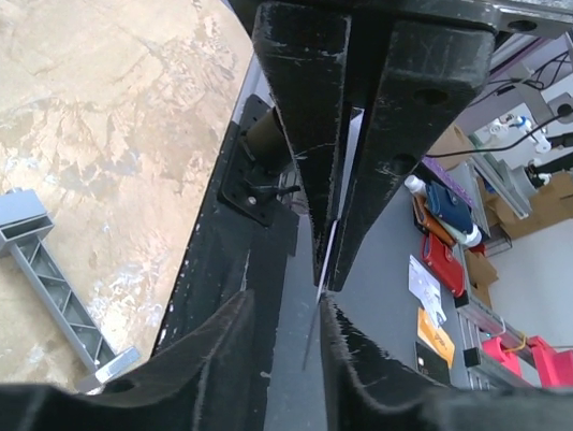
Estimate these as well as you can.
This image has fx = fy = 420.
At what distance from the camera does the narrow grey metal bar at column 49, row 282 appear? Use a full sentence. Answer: From the lens, the narrow grey metal bar at column 49, row 282 is about 278 mm away.
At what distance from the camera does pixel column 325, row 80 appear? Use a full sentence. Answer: From the lens, pixel column 325, row 80 is about 101 mm away.
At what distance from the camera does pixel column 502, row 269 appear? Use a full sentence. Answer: From the lens, pixel column 502, row 269 is about 2701 mm away.
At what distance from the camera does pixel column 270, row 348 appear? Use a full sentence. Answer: From the lens, pixel column 270, row 348 is about 396 mm away.
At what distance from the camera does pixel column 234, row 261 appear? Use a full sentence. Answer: From the lens, pixel column 234, row 261 is about 418 mm away.
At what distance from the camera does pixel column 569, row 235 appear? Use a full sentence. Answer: From the lens, pixel column 569, row 235 is about 2506 mm away.
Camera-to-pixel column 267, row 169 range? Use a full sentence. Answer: Pixel column 267, row 169 appears at a camera distance of 504 mm.
